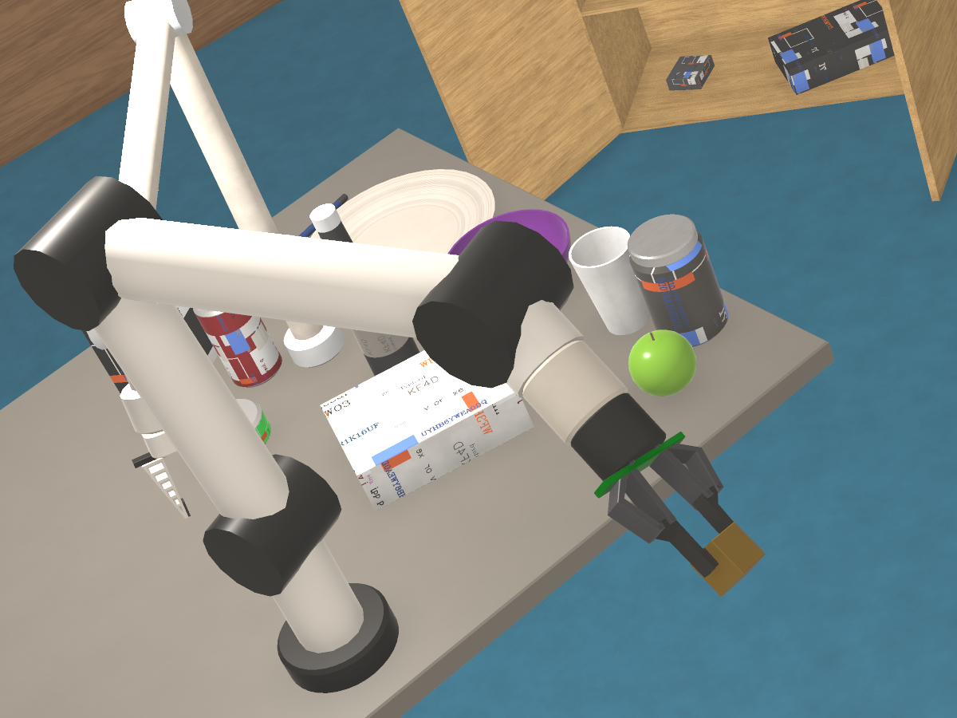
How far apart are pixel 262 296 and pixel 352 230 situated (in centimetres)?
95.3

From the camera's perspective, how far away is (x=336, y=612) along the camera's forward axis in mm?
1911

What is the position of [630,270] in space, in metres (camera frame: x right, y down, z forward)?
(0.166, -0.097, 2.155)

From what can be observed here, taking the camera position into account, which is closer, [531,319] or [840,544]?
[531,319]

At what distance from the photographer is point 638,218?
3.74 metres

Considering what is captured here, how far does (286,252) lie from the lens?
5.258 ft

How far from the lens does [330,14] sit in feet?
15.89

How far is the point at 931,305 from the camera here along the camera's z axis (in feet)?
10.69

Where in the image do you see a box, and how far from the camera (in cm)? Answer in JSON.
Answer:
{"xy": [419, 426], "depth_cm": 211.7}

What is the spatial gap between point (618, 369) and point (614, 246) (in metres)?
0.14

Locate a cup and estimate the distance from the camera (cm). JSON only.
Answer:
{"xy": [610, 278], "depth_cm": 214.6}

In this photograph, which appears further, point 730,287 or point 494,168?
point 494,168

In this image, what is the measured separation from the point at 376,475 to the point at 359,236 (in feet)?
1.74

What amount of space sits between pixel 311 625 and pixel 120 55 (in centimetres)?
320.1

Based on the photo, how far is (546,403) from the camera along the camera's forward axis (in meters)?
1.53

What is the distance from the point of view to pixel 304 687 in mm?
1946

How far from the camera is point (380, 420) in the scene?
7.048ft

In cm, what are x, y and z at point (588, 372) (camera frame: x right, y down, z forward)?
(8.5, 1.0, 152.2)
